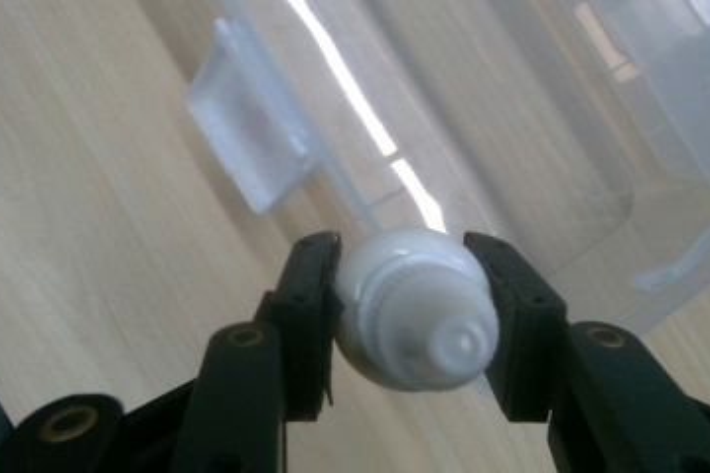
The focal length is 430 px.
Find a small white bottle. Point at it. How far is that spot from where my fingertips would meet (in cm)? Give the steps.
Where the fingertips would meet: at (392, 261), depth ≈ 11.2 cm
Small white bottle: at (415, 308), depth ≈ 7.4 cm
Ahead = object depth − fingertip depth = 7.4 − 11.2 = -3.8 cm
Right of the fingertips ≈ 0.1 cm
Down from the fingertips ≈ 0.6 cm
Distance = √(ahead² + right² + down²) = √((-3.8)² + 0.1² + 0.6²) = 3.8 cm
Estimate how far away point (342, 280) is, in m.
0.086
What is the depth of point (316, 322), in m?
0.075
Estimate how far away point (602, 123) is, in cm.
28.5
